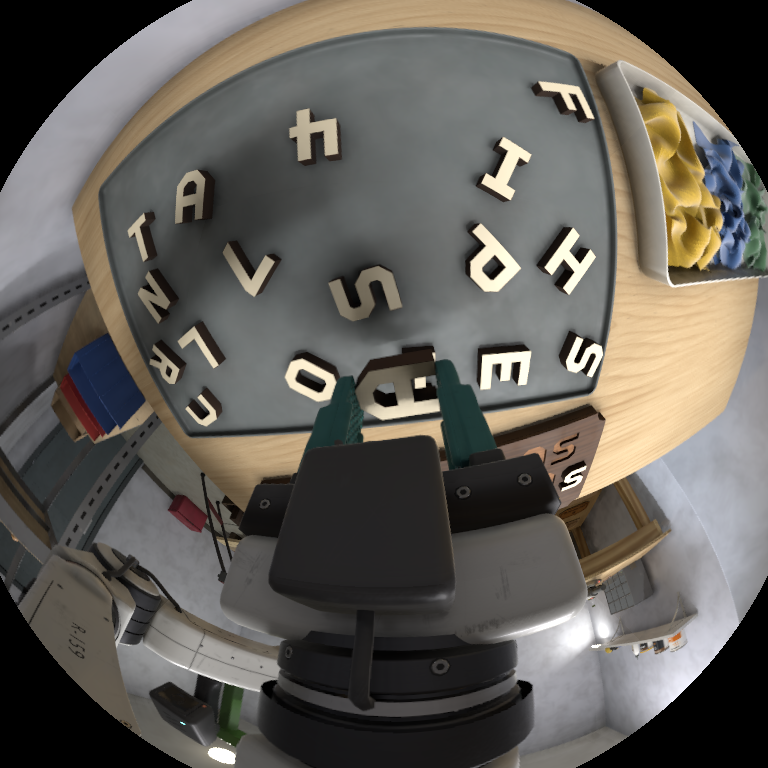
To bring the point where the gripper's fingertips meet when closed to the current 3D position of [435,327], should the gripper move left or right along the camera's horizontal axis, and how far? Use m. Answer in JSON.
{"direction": "right", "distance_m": 0.036}

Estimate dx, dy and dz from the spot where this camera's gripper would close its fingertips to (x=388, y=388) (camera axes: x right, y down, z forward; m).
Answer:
(-0.004, 0.002, 0.090)

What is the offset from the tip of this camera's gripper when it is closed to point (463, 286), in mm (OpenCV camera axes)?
(56, -81, 35)

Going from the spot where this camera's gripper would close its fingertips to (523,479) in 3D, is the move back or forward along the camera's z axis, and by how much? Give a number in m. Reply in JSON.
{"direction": "back", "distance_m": 0.098}

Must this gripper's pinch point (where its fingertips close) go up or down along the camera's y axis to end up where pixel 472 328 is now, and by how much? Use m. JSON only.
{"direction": "up", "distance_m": 0.050}

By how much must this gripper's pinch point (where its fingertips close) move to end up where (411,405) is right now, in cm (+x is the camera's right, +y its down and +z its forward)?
(0.8, 1.1, -0.3)

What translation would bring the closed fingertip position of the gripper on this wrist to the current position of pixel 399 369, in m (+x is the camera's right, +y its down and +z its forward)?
(0.000, -0.010, -0.016)

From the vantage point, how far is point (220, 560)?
122.6 centimetres

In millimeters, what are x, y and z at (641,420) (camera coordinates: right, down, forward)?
(418, 59, 268)

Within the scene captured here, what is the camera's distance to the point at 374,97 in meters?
0.11

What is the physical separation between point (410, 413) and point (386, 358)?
0.04m

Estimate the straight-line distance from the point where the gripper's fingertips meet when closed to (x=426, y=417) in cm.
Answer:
10.9

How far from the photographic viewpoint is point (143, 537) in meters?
1.49

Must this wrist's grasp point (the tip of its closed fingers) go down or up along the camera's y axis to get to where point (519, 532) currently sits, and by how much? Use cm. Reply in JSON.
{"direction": "down", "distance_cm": 3.3}

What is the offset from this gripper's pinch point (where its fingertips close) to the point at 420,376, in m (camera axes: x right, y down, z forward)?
(0.012, -0.006, -0.014)

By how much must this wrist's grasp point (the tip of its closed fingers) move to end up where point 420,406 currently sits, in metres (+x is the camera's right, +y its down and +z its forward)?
(0.014, 0.012, -0.003)

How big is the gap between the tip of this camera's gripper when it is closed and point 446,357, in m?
0.09

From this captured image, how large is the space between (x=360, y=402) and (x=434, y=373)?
4.7cm

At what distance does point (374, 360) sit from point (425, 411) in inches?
1.73

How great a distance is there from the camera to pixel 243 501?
0.40m
